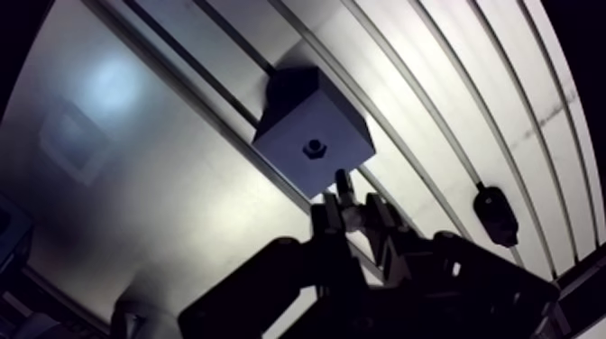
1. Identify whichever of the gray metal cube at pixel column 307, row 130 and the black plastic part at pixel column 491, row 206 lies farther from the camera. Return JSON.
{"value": "black plastic part"}
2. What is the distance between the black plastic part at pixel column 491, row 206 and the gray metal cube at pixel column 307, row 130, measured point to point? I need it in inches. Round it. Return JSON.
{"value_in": 10}
